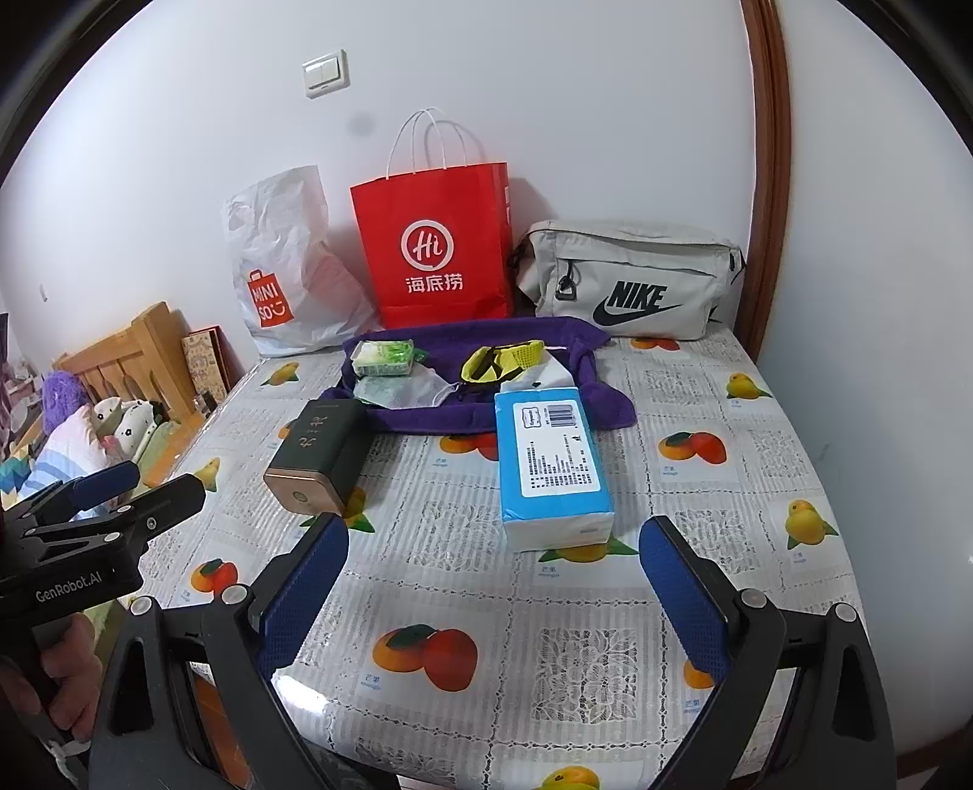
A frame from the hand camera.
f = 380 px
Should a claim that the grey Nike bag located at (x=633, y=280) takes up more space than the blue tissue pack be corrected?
No

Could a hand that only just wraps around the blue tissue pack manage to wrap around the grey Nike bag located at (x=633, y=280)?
No

